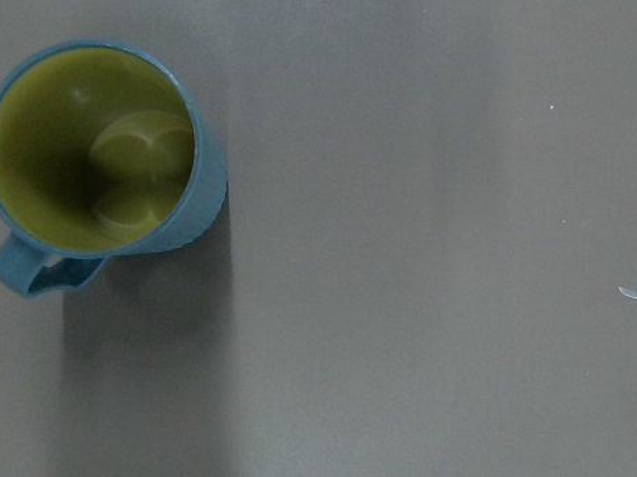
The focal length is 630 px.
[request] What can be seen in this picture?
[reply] A blue cup with a yellow-green inside sits at the upper left of a plain grey surface.
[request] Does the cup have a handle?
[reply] Yes, it does
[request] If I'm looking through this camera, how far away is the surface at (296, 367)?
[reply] About 33.5 centimetres.
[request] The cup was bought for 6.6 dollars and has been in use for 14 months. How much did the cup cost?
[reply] 6.6 dollars
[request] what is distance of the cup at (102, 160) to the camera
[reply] I'd say 33.4 centimetres.
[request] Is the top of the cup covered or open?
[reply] Open
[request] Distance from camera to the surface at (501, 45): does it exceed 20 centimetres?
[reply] Yes
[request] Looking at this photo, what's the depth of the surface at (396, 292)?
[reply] Approximately 33.7 centimetres.
